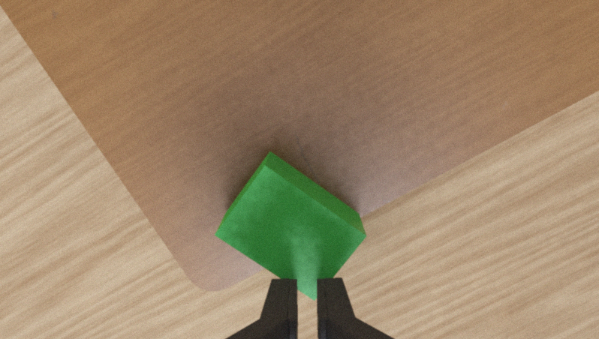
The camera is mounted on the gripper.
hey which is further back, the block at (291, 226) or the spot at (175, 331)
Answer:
spot at (175, 331)
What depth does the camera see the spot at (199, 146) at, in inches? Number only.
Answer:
6.7
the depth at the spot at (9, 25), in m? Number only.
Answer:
0.164
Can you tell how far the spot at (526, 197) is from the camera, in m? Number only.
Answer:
0.176
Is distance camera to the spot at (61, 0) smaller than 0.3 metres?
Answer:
Yes.
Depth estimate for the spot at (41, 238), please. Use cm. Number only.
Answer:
18.3
